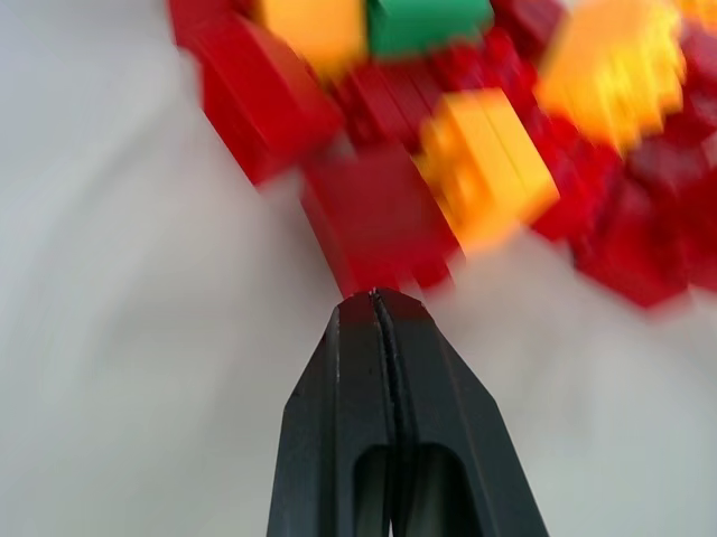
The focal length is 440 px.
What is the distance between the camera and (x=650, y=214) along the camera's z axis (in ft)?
0.497

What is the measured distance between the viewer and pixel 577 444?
12.8 centimetres

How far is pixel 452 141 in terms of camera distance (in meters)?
0.127

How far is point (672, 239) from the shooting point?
0.146m

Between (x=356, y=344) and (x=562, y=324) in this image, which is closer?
(x=356, y=344)

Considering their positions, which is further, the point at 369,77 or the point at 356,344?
the point at 369,77

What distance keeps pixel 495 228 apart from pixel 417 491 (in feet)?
0.297

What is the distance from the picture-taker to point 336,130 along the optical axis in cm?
13.3

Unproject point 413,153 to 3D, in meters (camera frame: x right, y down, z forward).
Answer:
(0.020, -0.036, 0.140)

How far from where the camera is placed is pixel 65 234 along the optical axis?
12.7cm

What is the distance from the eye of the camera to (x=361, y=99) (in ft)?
0.468

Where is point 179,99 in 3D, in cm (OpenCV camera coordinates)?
(-6.1, -6.0, 15.5)

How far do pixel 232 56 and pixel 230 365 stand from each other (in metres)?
0.088

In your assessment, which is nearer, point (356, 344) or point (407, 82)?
point (356, 344)

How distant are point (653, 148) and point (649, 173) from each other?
0.012 metres

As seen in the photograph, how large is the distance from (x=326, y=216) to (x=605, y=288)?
0.340 feet

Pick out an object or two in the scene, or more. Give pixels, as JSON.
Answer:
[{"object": "red brick", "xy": [374, 219]}]

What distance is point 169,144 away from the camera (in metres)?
0.147
